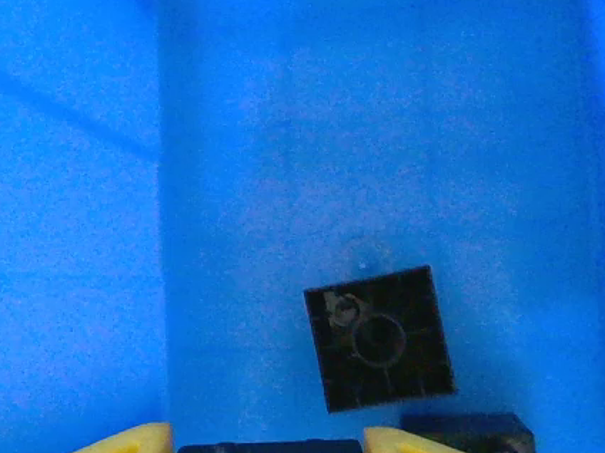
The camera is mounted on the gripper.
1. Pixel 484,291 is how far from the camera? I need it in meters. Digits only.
0.160
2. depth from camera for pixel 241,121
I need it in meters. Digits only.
0.176
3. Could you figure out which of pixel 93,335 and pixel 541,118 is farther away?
pixel 541,118
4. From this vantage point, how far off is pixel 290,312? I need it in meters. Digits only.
0.168
